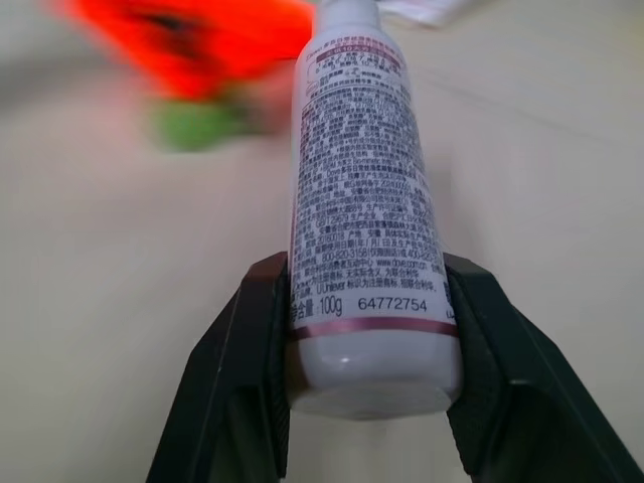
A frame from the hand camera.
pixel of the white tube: <364, 201>
